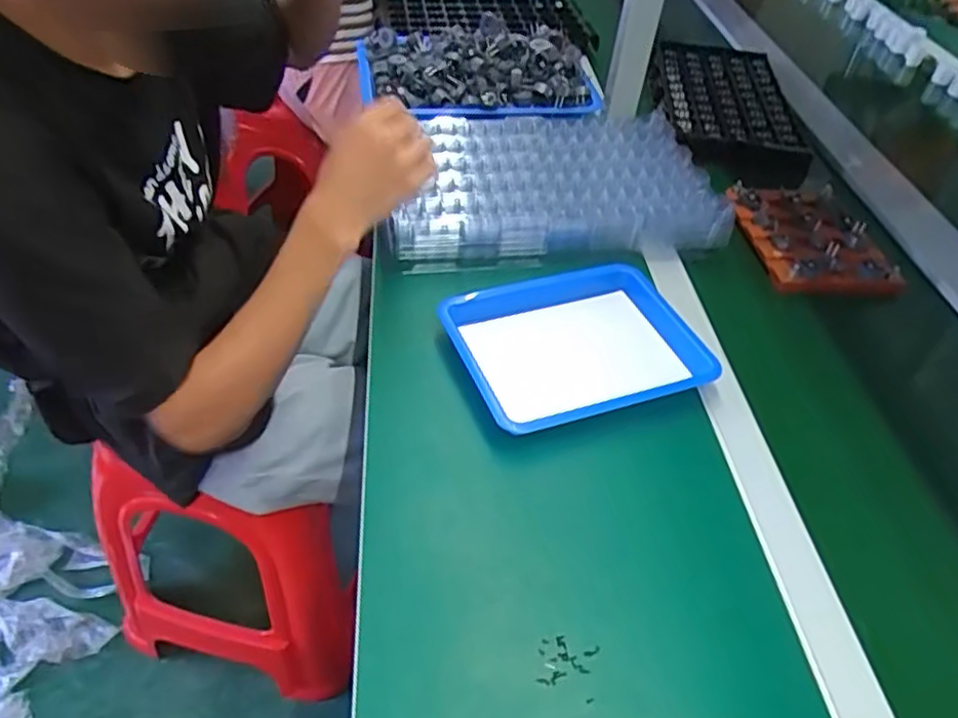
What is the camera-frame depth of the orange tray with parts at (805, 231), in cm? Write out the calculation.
Edges: (726, 190), (904, 287)
Physical size across the line of sight: about 23.7 cm
Size in the image = sqrt((904 - 726)^2 + (287 - 190)^2) = 203 px
Focal length: about 710 px
Depth = focal length * physical size / size in the image = 710 * 23.7 / 203 = 82.9 cm
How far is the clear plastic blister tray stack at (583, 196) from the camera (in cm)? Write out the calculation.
Edges: (389, 220), (734, 214)
Physical size across the line of sight: about 40.0 cm
Size in the image = sqrt((734 - 389)^2 + (220 - 214)^2) = 345 px
Depth = focal length * physical size / size in the image = 710 * 40.0 / 345 = 82.3 cm
